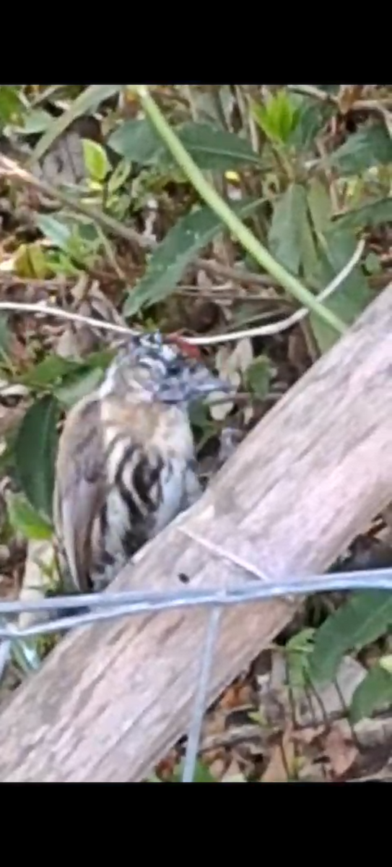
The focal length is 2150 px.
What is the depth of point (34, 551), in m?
0.806
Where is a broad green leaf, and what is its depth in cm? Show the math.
Pixel: (192, 139)
Endpoints: (110, 139), (258, 156)
Apparent size = sqrt((258 - 110)**2 + (156 - 139)**2) = 149 px
Physical size ~ 4.4 cm
Distance from the camera = focal length * physical size / apparent size = 2150 * 4.4 / 149 = 63.5 cm
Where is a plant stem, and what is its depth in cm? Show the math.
Pixel: (229, 214)
Endpoints: (128, 86), (338, 332)
Apparent size = sqrt((338 - 128)**2 + (332 - 86)**2) = 323 px
Physical size ~ 9.6 cm
Distance from the camera = focal length * physical size / apparent size = 2150 * 9.6 / 323 = 63.9 cm
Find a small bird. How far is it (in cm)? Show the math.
Pixel: (128, 459)
Endpoints: (76, 589), (172, 344)
Apparent size = sqrt((172 - 76)**2 + (589 - 344)**2) = 263 px
Physical size ~ 8.5 cm
Distance from the camera = focal length * physical size / apparent size = 2150 * 8.5 / 263 = 69.5 cm
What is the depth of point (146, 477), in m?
0.693
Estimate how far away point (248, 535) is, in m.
0.523
